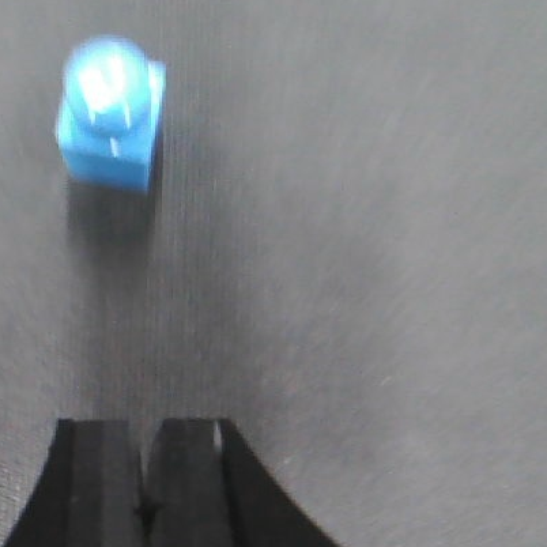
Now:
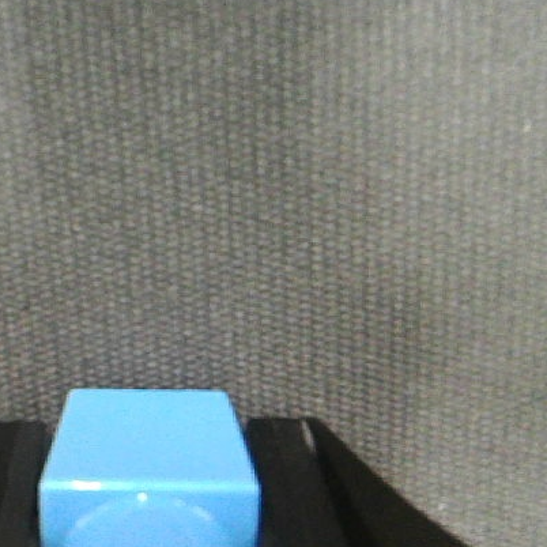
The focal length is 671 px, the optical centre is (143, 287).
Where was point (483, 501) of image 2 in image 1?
[279, 137]
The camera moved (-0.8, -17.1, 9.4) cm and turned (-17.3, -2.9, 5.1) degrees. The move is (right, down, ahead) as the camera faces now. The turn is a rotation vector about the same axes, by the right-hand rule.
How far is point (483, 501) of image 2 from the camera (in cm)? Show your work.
Match in image 1: (279, 137)
Lens distortion: small
With the camera's turn undone = (279, 137) rotated by (17.3, 2.9, -5.1) degrees = (309, -118)
Parallax in y = -118 - 501 = -619 px
Pixels from centre = -118 - 287 = -405 px
Depth = (focal length * move down - pixels from centre * move ahead) / parallax = (671 * (-17.1) - (-405) * 9.4) / (-619) = (-11474.1 - (-3807)) / (-619) = -7667.1 / (-619) = 12.4 cm
